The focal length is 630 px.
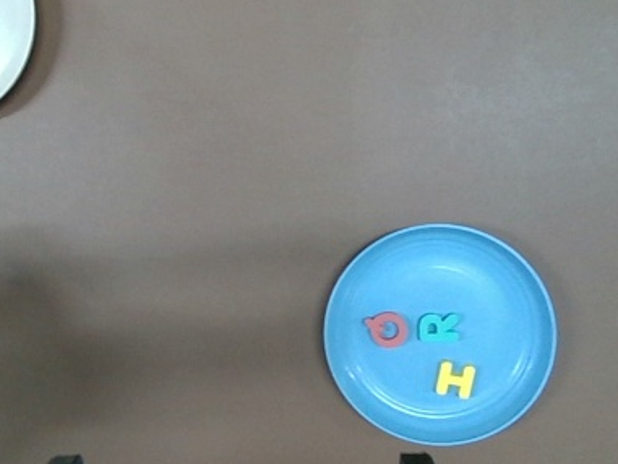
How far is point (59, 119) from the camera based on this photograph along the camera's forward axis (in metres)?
0.605

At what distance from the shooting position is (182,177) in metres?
0.593

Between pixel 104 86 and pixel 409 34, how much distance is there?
0.288m

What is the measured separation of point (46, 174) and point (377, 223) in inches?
12.92

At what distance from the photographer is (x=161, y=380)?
61.5 cm

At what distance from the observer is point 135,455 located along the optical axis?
0.627 meters

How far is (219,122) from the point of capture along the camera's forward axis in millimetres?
583

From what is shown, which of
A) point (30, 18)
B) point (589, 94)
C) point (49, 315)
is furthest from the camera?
point (49, 315)

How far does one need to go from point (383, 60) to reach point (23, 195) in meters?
0.375

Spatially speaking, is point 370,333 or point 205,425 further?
point 205,425

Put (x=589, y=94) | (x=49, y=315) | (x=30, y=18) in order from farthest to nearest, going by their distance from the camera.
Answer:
(x=49, y=315) > (x=30, y=18) > (x=589, y=94)

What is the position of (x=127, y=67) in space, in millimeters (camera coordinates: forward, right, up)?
(591, -173, 156)

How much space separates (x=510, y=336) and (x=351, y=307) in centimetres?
14.1

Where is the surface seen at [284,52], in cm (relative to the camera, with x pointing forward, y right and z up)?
(56.9, -2.3, 16.2)

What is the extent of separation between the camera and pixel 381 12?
0.555 m

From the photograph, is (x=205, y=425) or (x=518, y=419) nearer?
(x=518, y=419)

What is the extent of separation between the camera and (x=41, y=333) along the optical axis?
62.9cm

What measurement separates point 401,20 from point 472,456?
39.9cm

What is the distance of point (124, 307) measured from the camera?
613 millimetres

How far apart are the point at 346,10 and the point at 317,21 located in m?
0.027

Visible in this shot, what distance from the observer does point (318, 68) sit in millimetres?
567

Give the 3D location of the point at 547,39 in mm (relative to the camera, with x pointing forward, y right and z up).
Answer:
(538, 201, 162)

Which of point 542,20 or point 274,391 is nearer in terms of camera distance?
point 542,20
